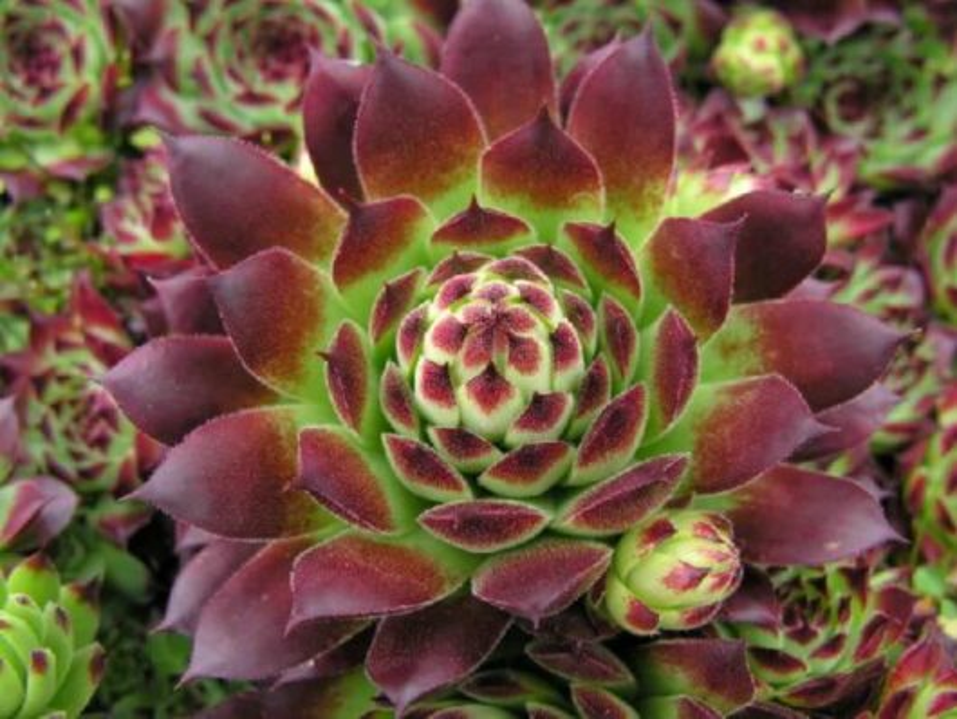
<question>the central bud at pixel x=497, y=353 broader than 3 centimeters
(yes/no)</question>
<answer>no</answer>
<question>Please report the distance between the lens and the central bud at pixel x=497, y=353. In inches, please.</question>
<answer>8.9 inches</answer>
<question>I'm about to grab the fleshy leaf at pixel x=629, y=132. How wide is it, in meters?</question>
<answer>0.011 meters</answer>
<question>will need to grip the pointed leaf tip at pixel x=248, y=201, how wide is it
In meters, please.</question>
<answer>0.014 meters</answer>
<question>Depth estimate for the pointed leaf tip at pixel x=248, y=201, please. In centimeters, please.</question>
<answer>24.5 centimeters</answer>
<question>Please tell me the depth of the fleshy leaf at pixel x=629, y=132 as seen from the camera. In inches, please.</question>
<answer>9.7 inches</answer>
